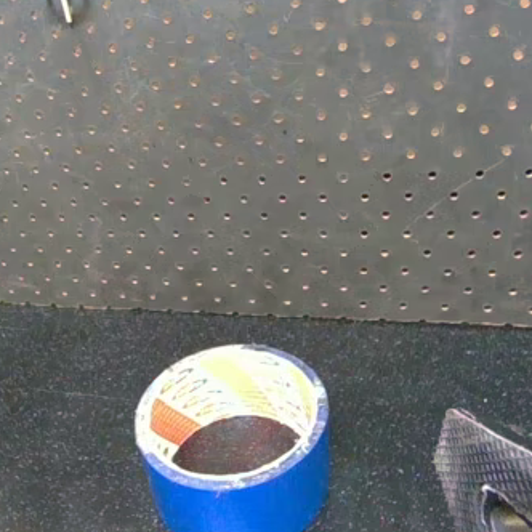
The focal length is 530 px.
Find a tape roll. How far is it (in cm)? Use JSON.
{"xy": [241, 390], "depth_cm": 28.6}
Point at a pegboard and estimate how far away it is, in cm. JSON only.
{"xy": [404, 148], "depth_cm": 30.7}
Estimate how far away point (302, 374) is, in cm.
24.8
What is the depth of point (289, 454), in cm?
21.4
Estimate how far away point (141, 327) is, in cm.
37.9
